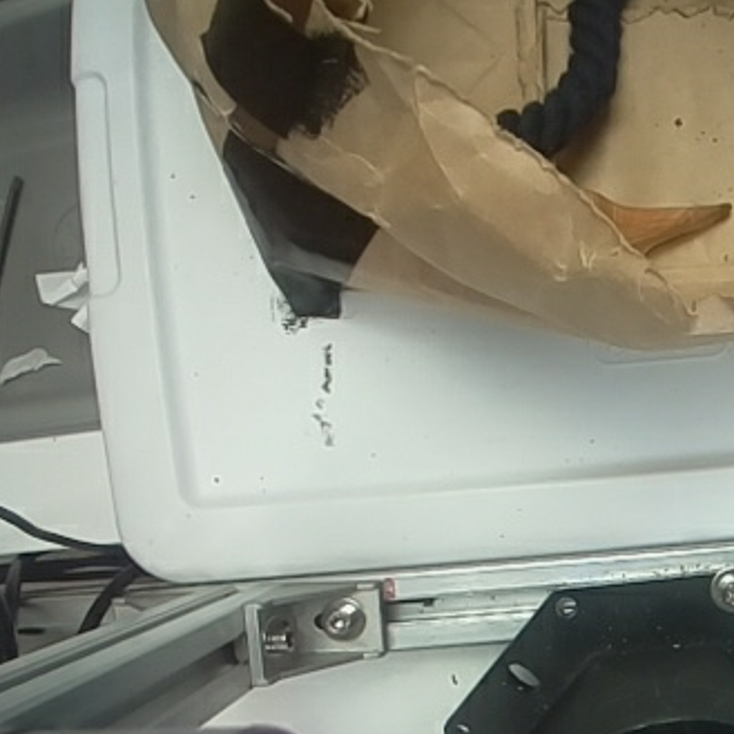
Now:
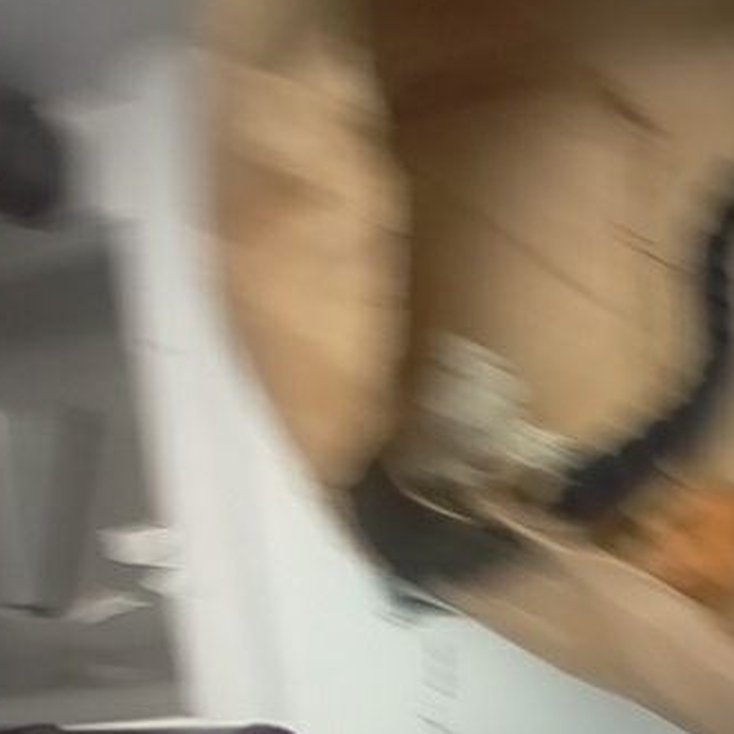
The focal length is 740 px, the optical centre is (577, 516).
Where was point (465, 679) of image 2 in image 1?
[345, 377]
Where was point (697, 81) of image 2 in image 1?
out of view
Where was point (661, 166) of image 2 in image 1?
out of view
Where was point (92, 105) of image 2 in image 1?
out of view
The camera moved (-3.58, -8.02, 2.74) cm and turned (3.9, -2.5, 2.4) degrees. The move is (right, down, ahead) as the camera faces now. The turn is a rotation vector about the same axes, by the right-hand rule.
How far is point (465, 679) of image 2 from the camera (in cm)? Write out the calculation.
Match in image 1: (345, 377)
Lens distortion: small
Without the rotation = (345, 377) rotated by (-3.9, 2.5, -2.4) degrees = (378, 439)
Shift in y = 439 − 679 = -240 px
Pixels from centre = 439 − 516 = -77 px
Depth = (focal length × move down − pixels from centre × move ahead) ÷ shift = (740 × (-8.02) − (-77) × 2.74) ÷ (-240) = (-5934.8 − (-210.98)) ÷ (-240) = -5723.82 ÷ (-240) = 23.8 cm
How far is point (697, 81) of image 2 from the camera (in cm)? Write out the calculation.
Match in image 1: out of view, so can't triangulate
Estimated depth ≈ 23.6 cm
